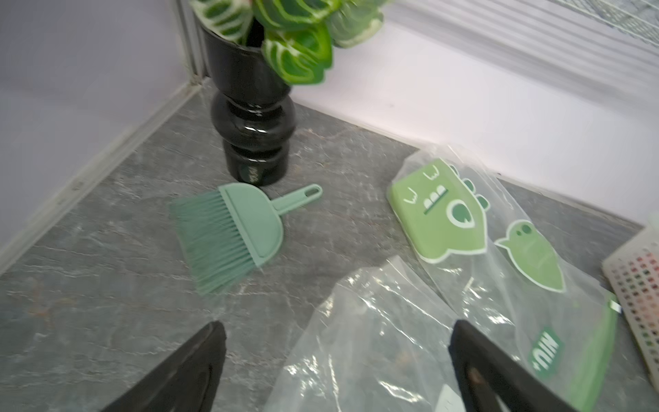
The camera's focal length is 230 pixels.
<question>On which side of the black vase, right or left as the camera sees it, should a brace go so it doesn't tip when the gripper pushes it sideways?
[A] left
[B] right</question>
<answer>A</answer>
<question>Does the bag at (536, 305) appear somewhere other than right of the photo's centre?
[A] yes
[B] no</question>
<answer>B</answer>
